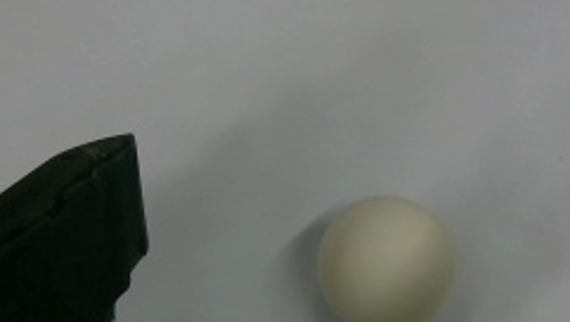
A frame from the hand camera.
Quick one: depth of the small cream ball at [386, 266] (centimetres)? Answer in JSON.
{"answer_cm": 13.5}
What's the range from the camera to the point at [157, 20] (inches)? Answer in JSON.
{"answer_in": 8.7}
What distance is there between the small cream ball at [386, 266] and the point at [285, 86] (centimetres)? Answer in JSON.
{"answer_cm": 9.2}
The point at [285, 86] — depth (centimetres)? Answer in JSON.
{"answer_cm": 20.2}
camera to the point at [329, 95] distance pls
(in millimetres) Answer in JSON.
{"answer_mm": 198}
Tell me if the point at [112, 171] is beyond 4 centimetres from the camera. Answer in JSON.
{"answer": true}
